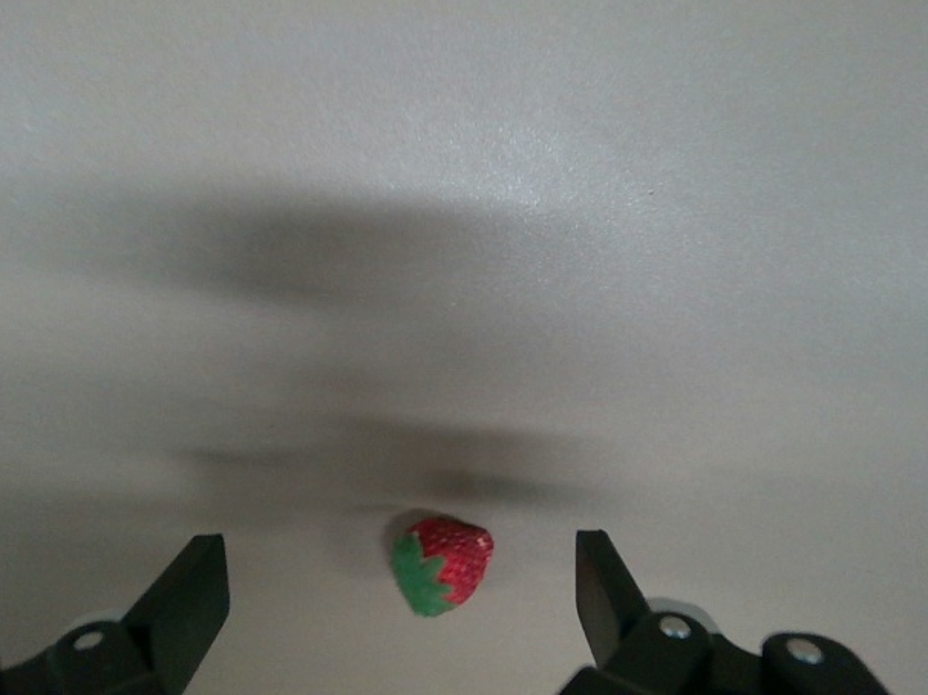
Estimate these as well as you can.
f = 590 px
Operator: How far ahead, along the approach direction, is the strawberry at pixel (440,561) from the gripper fingers? Reply in plain English.
Robot: 0.034 metres in the pointing direction.
Operator: Tell me the up/down offset of the strawberry at pixel (440,561) relative to the end effector's line of sight in the wrist image. Reply in plain English.
Robot: 0.023 metres down in the tool frame.
Operator: how far is the strawberry at pixel (440,561) off the gripper centerline, left or right? Reply in plain English.
Robot: 0.011 metres to the right.
